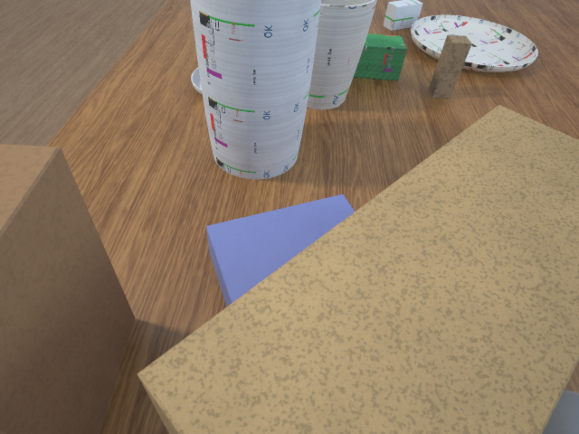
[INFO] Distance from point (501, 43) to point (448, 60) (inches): 9.1 inches
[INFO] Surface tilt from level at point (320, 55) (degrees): 83 deg
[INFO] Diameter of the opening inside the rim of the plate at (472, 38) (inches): 6.8 inches
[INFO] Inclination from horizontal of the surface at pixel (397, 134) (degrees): 0 deg
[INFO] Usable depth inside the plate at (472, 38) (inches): 0.6 inches
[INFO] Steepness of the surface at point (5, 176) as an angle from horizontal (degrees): 0 deg
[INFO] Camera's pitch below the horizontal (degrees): 46 deg
